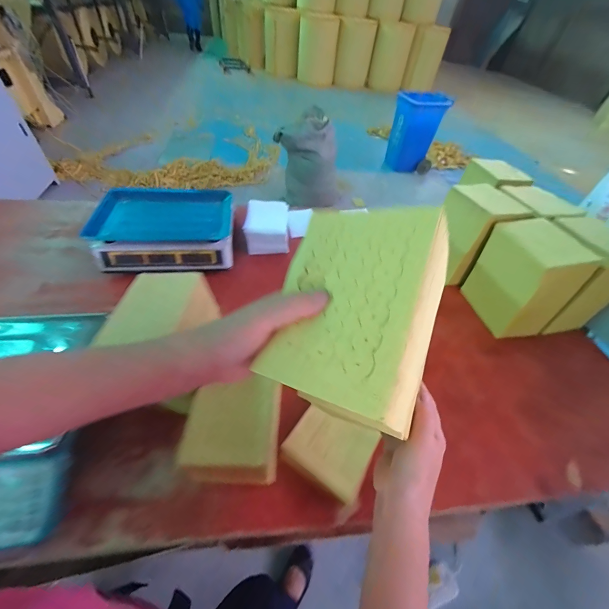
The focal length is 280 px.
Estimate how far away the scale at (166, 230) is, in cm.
73.5
